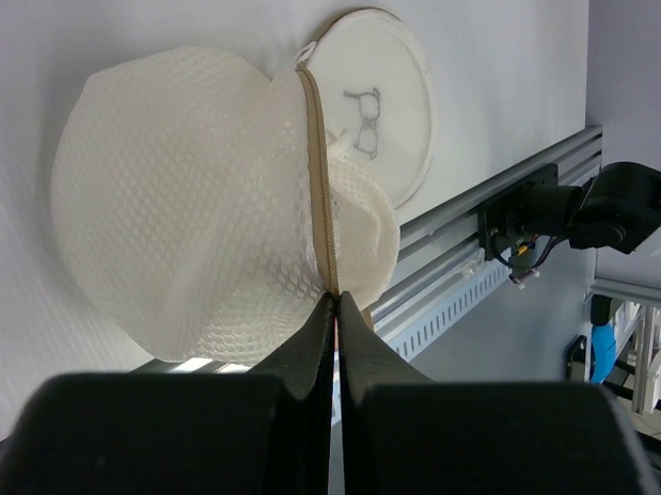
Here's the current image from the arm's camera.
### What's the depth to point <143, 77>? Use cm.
18.2 cm

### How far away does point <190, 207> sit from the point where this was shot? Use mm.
168 mm

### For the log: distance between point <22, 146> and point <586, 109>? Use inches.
31.1 in

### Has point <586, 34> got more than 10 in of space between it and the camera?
yes

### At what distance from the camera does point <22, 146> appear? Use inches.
7.6 in

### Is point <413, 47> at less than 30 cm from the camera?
no

